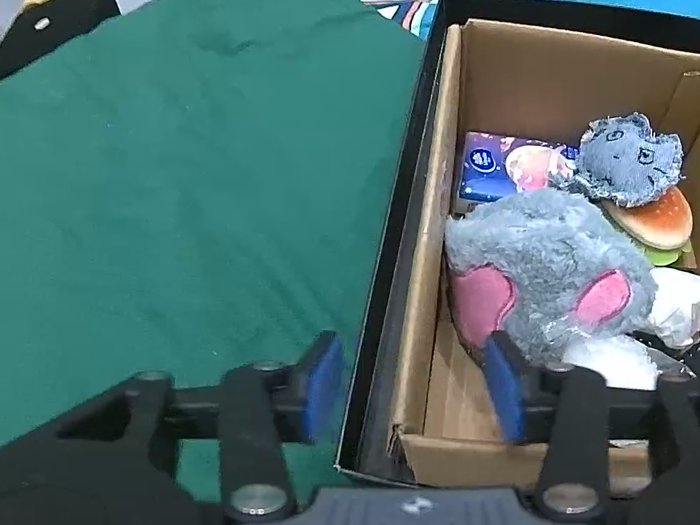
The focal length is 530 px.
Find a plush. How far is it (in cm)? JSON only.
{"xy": [539, 266], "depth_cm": 19.8}
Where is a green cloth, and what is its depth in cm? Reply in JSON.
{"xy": [174, 194], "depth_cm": 33.9}
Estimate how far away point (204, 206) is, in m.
0.33
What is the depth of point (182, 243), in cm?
31.5
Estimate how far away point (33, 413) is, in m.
0.24
